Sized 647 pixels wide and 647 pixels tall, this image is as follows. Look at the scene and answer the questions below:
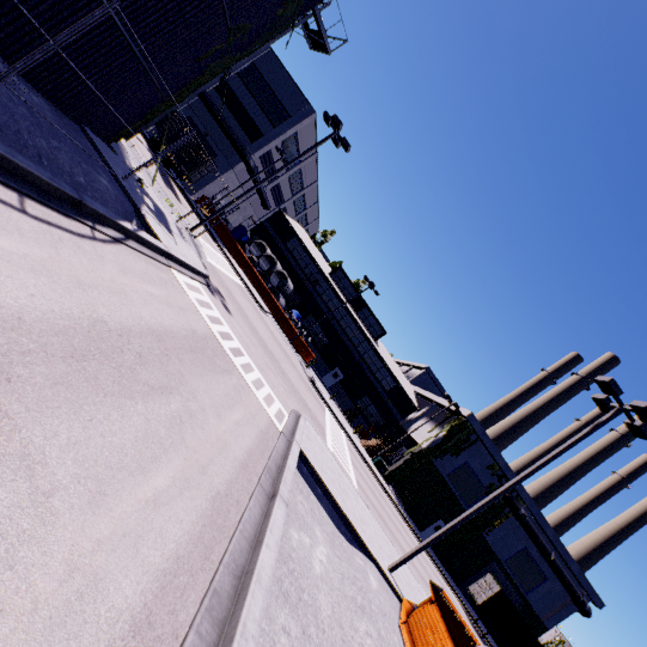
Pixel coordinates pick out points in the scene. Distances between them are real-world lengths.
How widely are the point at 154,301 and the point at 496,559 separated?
138 feet

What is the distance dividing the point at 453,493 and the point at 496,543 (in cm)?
638

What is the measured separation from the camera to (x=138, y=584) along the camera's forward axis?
3.56m

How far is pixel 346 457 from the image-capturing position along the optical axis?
2357 cm

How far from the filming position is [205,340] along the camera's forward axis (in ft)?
36.2

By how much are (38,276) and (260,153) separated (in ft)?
123

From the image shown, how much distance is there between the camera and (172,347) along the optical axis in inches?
327

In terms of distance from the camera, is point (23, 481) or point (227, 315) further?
point (227, 315)

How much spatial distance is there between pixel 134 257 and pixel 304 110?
34859 mm

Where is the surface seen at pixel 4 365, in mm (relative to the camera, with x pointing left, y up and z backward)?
(3185, -422, -3774)

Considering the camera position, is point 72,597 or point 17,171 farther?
point 17,171

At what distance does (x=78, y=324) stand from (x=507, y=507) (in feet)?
139

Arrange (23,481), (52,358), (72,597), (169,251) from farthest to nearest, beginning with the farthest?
(169,251) > (52,358) > (23,481) > (72,597)

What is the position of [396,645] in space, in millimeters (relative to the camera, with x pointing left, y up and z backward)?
(-1749, -7767, -9029)

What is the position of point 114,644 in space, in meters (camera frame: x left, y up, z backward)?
(1.68, -2.57, -2.98)

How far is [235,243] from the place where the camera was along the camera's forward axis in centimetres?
3863

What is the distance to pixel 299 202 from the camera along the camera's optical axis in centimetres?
5872

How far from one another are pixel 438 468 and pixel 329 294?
75.6 feet

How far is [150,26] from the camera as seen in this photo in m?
11.3

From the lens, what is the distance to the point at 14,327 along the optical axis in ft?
14.0

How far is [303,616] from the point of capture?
6.49m

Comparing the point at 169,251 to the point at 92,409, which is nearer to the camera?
the point at 92,409

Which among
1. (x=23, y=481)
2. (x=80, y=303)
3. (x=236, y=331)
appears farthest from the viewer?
(x=236, y=331)
